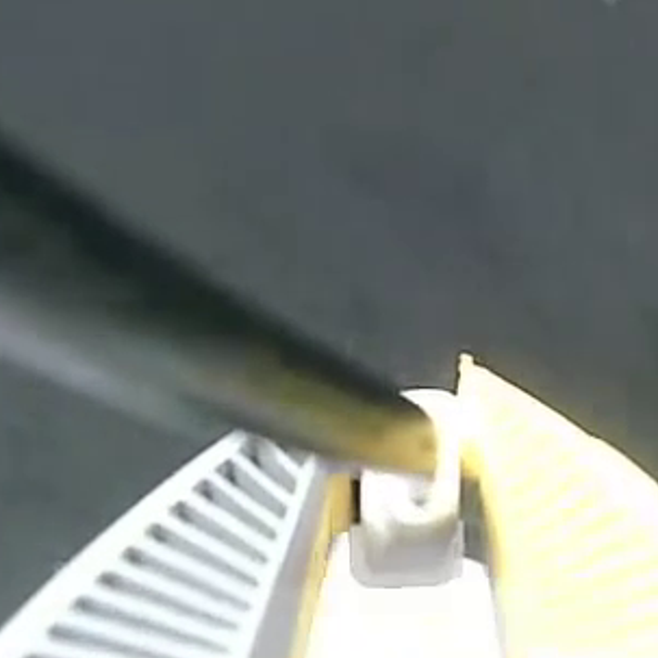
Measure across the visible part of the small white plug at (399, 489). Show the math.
Actual size ≈ 1.2 cm
Edges: (359, 489), (459, 489)
Size in the image = 459 - 359 = 100 px
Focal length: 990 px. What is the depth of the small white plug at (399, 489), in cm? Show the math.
Distance = focal length * actual size / size in the image = 990 * 1.2 / 100 = 11.9 cm
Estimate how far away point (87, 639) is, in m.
0.079
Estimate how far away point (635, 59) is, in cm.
26.8
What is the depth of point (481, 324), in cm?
22.8
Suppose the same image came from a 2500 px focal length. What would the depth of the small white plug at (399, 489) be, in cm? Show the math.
Distance = focal length * actual size / size in the image = 2500 * 1.2 / 100 = 30.0 cm
